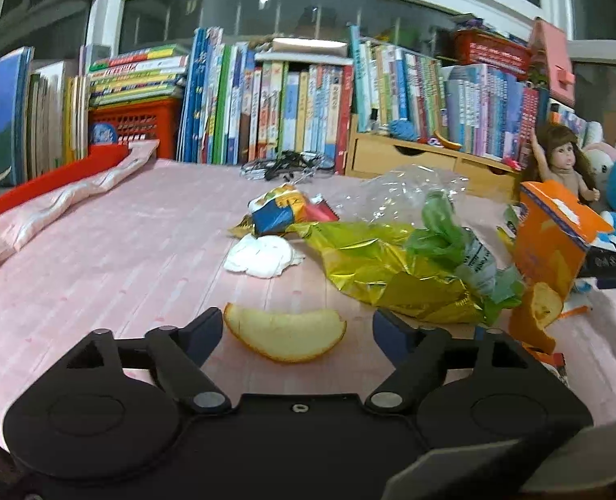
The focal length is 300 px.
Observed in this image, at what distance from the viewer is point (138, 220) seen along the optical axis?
0.994 feet

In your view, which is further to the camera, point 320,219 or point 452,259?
point 320,219

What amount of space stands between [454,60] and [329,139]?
42.2 centimetres

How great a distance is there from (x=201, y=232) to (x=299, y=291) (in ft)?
0.43

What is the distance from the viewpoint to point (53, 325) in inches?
5.84

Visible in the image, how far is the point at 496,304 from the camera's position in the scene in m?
0.18

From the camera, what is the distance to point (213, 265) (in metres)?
0.24

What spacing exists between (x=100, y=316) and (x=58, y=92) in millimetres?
508

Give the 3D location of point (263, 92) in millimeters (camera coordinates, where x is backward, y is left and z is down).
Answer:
(-562, 91, -325)

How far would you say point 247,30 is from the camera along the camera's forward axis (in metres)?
0.70

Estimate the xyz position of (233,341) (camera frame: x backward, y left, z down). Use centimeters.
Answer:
(-17.4, 4.5, 5.6)

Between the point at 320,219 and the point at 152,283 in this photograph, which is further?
the point at 320,219

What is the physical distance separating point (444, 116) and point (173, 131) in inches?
23.81

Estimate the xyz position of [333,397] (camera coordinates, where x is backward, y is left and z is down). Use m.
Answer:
(-0.064, -0.006, 0.034)

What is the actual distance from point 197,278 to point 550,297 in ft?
0.95

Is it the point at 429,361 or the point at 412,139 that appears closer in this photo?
the point at 429,361

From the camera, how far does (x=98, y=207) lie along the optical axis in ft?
1.05

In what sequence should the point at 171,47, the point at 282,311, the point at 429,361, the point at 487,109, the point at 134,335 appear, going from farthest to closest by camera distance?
the point at 487,109 > the point at 171,47 > the point at 282,311 > the point at 134,335 > the point at 429,361

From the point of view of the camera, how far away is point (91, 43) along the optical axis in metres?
0.55

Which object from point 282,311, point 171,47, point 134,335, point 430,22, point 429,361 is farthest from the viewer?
point 430,22

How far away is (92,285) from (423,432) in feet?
0.79

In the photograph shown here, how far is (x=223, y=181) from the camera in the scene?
46.3cm

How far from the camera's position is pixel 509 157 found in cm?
60.0
